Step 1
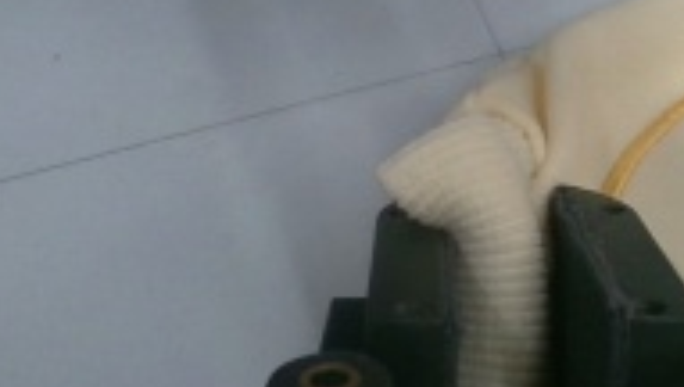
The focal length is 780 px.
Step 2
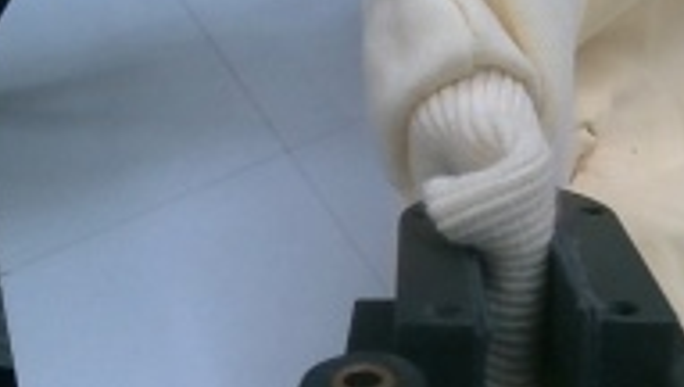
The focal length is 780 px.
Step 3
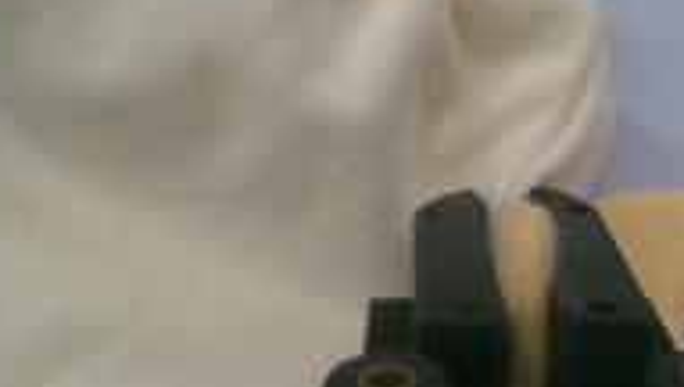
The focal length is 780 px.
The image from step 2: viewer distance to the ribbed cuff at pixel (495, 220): 3.5 inches
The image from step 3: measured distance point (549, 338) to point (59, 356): 2.9 inches
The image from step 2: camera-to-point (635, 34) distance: 10.6 inches
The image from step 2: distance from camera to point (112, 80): 14.1 inches
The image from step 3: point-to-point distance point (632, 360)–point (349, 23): 2.2 inches
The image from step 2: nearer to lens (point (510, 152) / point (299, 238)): point (510, 152)
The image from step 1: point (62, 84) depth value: 6.0 inches
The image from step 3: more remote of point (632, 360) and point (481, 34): point (481, 34)
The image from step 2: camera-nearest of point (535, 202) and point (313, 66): point (535, 202)
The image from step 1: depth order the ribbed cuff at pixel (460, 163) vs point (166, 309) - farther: point (166, 309)
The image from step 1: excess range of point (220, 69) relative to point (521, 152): 2.2 inches
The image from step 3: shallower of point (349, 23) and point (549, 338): point (549, 338)
